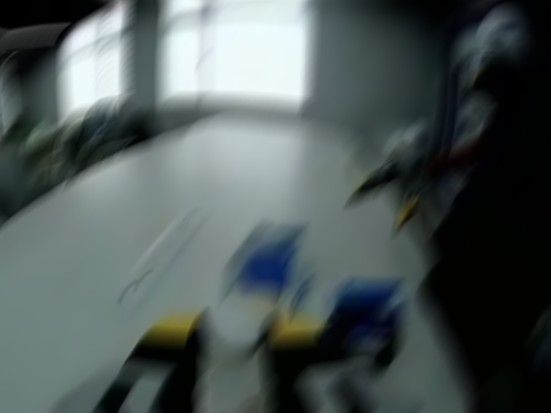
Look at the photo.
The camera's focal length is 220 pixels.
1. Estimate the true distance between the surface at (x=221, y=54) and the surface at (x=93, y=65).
2.31 m.
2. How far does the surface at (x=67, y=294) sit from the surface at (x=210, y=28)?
2.81 m.
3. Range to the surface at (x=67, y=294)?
0.24 m.
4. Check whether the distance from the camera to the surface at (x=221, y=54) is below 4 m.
Yes.
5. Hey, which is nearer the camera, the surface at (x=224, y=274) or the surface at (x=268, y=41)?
The surface at (x=224, y=274).
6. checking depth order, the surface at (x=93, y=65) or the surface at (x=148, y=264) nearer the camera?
The surface at (x=148, y=264).
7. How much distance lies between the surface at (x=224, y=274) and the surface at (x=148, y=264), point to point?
0.14 m.
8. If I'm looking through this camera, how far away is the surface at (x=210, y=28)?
1.90 m.
